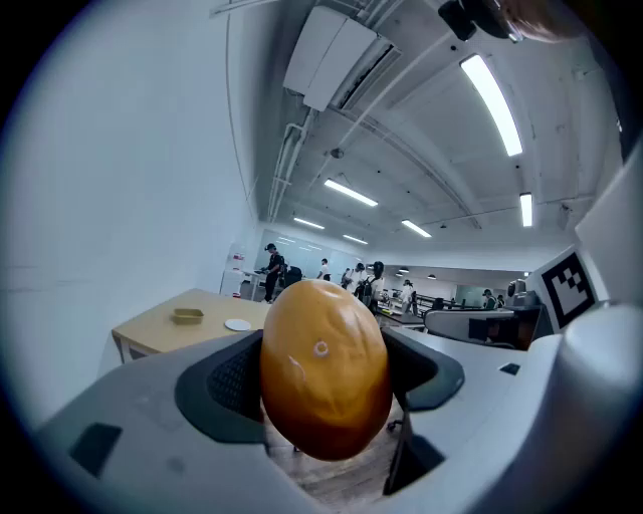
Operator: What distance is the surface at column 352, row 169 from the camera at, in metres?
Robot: 3.018 metres
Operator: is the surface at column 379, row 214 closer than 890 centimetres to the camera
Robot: Yes
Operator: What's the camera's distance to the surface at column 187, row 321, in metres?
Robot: 0.586 metres
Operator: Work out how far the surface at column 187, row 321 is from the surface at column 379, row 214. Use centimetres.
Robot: 517.1 centimetres
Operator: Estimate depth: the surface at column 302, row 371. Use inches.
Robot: 2.8 inches
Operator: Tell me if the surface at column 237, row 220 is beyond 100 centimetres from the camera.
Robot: Yes
